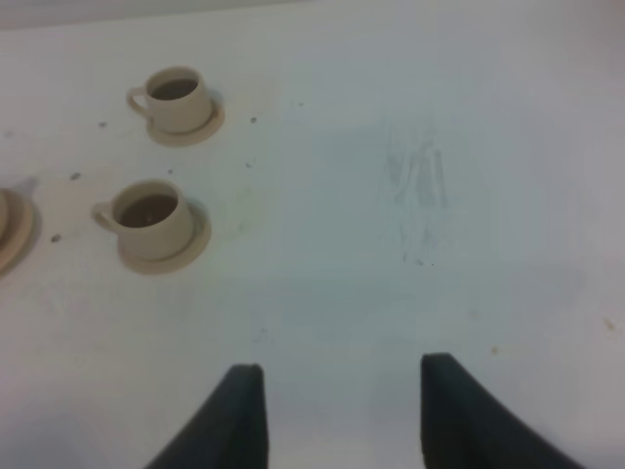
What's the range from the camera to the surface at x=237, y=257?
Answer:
39.6 centimetres from the camera.
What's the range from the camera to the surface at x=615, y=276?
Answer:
35.7 centimetres from the camera.
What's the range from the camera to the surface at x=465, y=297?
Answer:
35.7 centimetres from the camera.
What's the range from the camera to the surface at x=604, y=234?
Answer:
37.7 centimetres from the camera.
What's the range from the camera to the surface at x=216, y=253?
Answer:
40.0 centimetres from the camera.
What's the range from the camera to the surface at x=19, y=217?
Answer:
43.8 centimetres from the camera.
